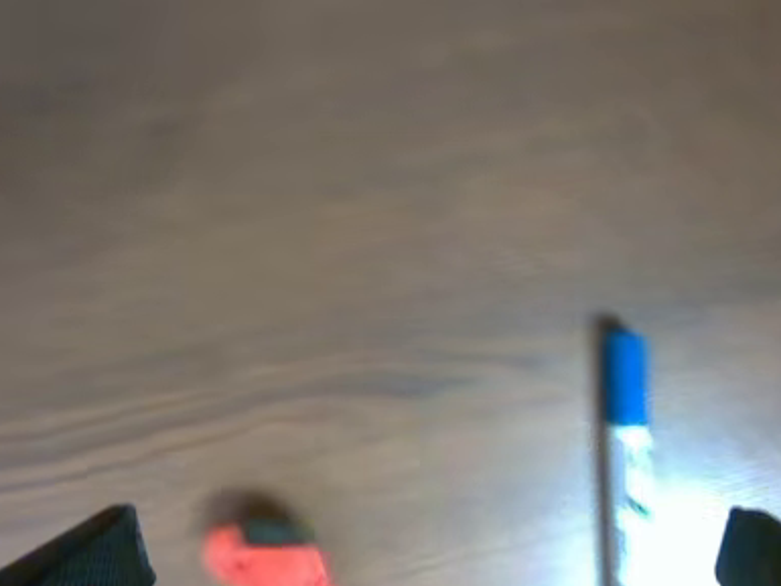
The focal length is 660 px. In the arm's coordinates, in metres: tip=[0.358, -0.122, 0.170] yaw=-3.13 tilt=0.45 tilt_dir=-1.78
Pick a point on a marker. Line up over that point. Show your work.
Marker: at (631, 479)
Going straight down, the gripper lands at: (394, 385)
Gap right in the image ≈ 0.098 m
Gap up in the image ≈ -0.037 m
Image right, in the arm's axes = (cos(yaw), sin(yaw)) = (cos(-3.13), sin(-3.13)) = (-1.000, -0.012)
Image up, in the arm's axes = (-sin(yaw), cos(yaw)) = (0.012, -1.000)
Move = gap right * image right + gap up * image up = 0.098 * (-1.000, -0.012) + (-0.037) * (0.012, -1.000) = (-0.098, 0.036) m
Goal = tip + move = (0.358, -0.122) + (-0.098, 0.036) = (0.260, -0.086) m
Length of the move = sqrt((-0.098)^2 + 0.036^2) = 0.104 m
Lined up already (within 0.02 m)? 0.104 >= 0.02, so no
